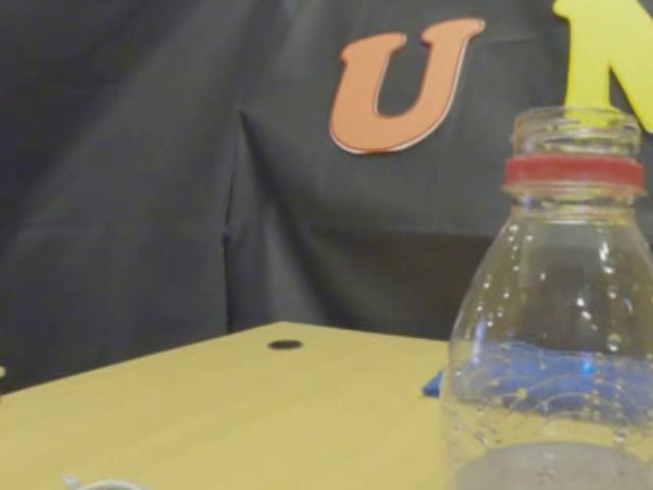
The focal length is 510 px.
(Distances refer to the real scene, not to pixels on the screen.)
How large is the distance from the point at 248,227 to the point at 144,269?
0.296 meters

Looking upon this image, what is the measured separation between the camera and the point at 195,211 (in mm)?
1293

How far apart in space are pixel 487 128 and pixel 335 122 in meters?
0.390

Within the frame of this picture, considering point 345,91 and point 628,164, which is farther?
point 345,91

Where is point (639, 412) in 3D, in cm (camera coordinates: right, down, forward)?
(5.8, 3.7, 7.6)

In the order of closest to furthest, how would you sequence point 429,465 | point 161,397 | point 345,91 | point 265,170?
point 429,465 < point 161,397 < point 345,91 < point 265,170

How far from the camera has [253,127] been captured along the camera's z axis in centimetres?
132.3

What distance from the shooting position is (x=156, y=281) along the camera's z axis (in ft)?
4.020

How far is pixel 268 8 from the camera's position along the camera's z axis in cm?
141.0

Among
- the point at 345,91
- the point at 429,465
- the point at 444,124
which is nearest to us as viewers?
the point at 429,465

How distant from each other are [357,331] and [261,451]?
0.537 m

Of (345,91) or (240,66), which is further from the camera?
(240,66)

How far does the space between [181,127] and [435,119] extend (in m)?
0.727

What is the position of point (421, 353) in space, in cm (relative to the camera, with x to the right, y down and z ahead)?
(13.9, 18.2, 72.1)

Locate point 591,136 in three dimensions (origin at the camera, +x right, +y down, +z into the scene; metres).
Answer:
(0.052, -0.027, 0.091)

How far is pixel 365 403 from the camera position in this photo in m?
0.514

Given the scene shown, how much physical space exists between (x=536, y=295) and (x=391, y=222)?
0.830 m

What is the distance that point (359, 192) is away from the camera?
0.987 metres

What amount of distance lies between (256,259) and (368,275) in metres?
0.383

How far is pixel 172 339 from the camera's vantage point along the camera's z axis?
4.022ft

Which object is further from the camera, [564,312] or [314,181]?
[314,181]

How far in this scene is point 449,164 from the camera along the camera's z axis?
84.0 cm

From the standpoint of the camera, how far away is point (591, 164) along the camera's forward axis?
89 millimetres
